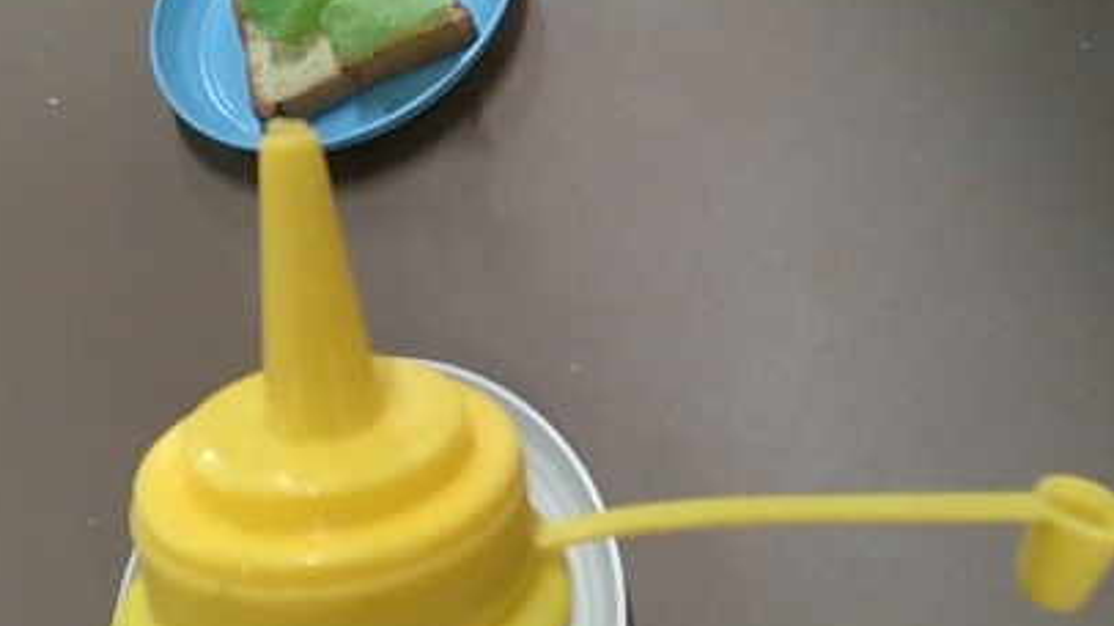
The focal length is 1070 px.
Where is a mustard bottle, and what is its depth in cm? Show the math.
Pixel: (341, 621)
Endpoints: (133, 516), (533, 516)
Span in pixels = 533 − 133 = 400 px
True span ≈ 3.7 cm
Distance from the camera = focal length × true span ÷ span in pixels = 1070 × 3.7 ÷ 400 = 9.9 cm
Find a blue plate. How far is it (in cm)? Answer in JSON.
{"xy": [196, 45], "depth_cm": 56.0}
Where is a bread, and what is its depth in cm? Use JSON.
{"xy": [292, 78], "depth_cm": 52.3}
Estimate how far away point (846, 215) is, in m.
0.428
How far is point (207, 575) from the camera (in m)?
0.091
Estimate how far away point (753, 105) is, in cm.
46.5
